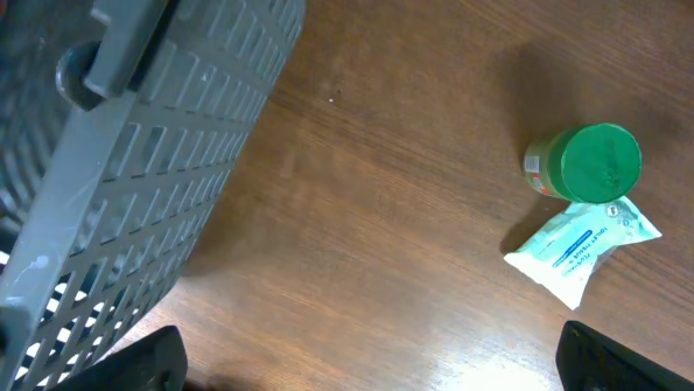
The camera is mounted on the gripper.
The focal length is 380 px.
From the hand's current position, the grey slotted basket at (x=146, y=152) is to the left.
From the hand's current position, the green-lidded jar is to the right.
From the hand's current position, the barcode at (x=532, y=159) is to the right.
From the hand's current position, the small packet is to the right.
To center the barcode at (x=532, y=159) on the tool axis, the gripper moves 14.9 cm to the right and 4.2 cm down.
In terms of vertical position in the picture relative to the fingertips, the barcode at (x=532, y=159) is further up.
